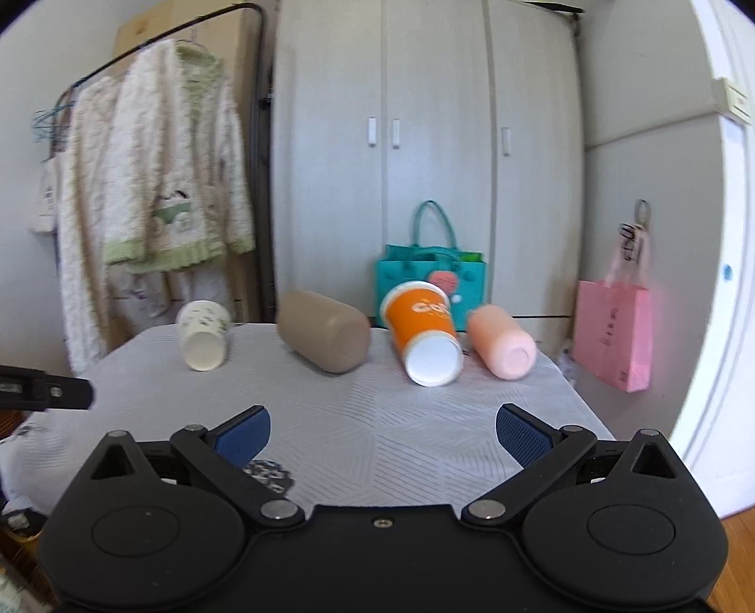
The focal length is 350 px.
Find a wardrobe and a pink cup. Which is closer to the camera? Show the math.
Wardrobe: at (425, 164), depth: about 97.8 cm
Pink cup: at (503, 347), depth: about 35.2 cm
Depths: 35.2 < 97.8
Answer: pink cup
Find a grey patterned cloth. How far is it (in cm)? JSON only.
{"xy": [377, 415], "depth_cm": 30.5}
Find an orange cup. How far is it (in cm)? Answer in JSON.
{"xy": [425, 337], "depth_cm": 34.1}
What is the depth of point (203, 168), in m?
0.773
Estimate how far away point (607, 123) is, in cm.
81.1
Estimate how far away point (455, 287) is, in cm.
88.8
